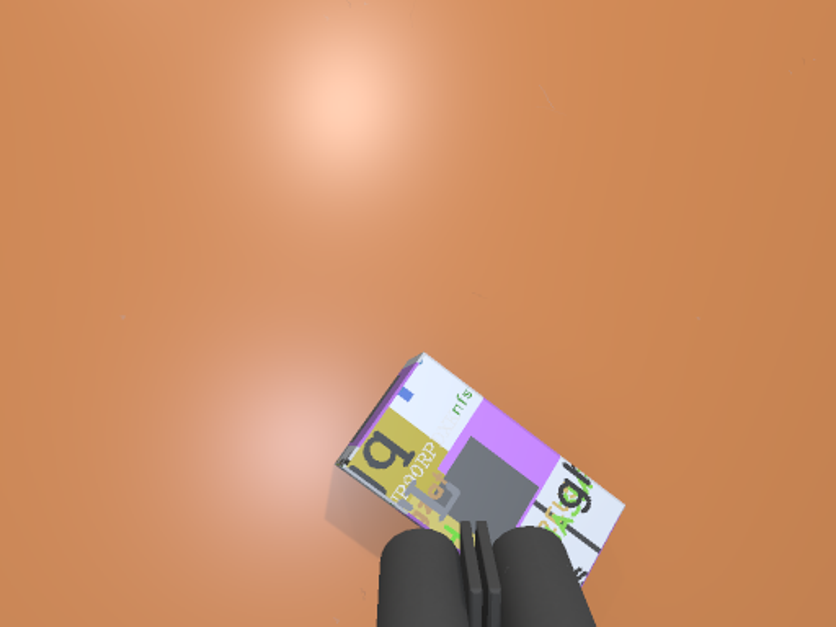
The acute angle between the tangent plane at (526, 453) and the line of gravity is 90°.
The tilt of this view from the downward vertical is 18°.
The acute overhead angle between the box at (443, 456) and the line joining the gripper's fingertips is 37°.
